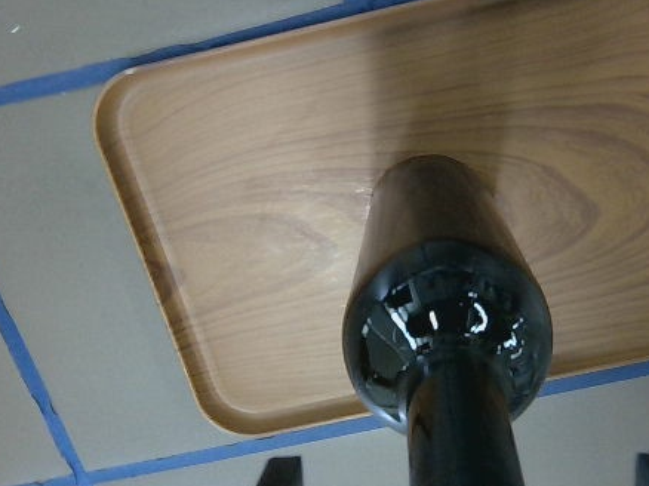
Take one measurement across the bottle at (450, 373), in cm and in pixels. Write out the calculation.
True size ≈ 6.4 cm
Edges: (348, 373), (546, 373)
Size in pixels = 546 − 348 = 198 px
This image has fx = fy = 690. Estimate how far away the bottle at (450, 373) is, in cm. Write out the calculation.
Distance from the camera = focal length × true size ÷ size in pixels = 690 × 6.4 ÷ 198 = 22.3 cm
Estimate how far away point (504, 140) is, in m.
0.37
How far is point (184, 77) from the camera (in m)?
0.35
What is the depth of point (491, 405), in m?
0.18
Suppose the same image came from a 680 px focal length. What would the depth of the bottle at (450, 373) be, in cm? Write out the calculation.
Distance from the camera = focal length × true size ÷ size in pixels = 680 × 6.4 ÷ 198 = 22.0 cm
